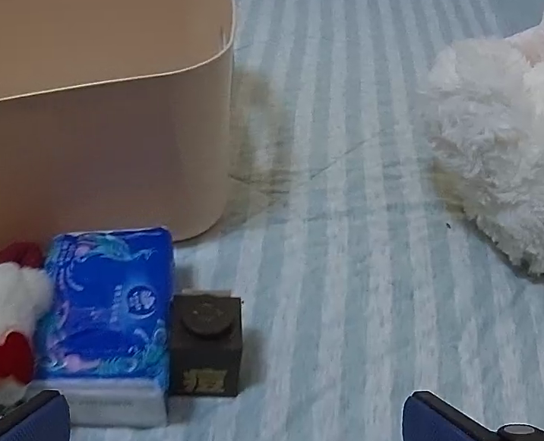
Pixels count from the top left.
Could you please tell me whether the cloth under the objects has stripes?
Yes, the cloth has stripes.
Tell me how far into the scene the tissue pack at pixel column 111, row 319 sits, measured from the camera. (in centimetres)
Somewhere near 24.7 cm.
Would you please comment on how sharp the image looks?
The image is somewhat soft and grainy, with fine details blurred.
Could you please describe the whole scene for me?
The photo looks down at a pale blue and white striped fabric surface with several items on it. On the left are a beige bin, a blue patterned packet, a small dark box and part of a red and white plush item, while a fluffy white object sits at the right. Two dark gripper tips show at the bottom edge.
